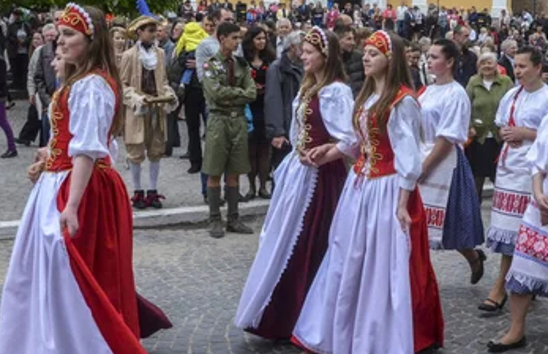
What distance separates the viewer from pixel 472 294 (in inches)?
267

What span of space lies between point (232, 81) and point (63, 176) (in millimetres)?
4373

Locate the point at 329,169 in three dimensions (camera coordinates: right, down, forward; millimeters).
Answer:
(348, -45, 5622)

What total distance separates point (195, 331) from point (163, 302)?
0.71m

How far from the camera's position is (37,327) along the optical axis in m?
4.44

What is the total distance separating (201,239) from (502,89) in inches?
134

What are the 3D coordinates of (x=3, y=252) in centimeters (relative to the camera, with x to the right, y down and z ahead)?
(-241, 67, 821)

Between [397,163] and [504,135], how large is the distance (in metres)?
1.67

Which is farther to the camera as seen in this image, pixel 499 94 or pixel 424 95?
pixel 499 94

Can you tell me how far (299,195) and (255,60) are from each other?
14.5 ft

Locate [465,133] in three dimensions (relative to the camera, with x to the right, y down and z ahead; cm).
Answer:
(123, -28, 568)

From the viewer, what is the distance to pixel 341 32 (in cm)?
1105

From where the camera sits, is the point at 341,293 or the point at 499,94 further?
the point at 499,94

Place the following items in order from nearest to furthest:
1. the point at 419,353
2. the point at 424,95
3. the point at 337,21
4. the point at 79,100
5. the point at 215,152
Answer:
the point at 79,100 → the point at 419,353 → the point at 424,95 → the point at 215,152 → the point at 337,21

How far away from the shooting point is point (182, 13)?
87.0 feet

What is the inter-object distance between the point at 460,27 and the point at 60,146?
1002 cm

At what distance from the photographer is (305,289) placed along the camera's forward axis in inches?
217

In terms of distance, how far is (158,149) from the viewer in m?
9.78

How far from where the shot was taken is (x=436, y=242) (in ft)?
21.4

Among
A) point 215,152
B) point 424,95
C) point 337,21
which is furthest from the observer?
point 337,21

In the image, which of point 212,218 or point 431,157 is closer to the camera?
point 431,157

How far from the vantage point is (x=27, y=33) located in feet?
60.2

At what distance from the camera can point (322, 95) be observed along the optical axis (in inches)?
219
